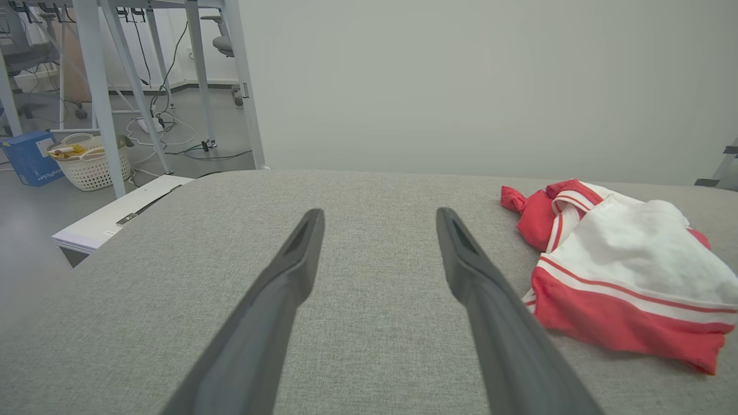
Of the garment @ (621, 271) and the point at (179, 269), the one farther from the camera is the point at (179, 269).
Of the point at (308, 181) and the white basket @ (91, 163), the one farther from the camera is the white basket @ (91, 163).
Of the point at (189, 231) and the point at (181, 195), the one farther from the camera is the point at (181, 195).
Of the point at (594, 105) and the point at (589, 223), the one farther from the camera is the point at (594, 105).
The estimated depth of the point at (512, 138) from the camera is 66.0 cm.
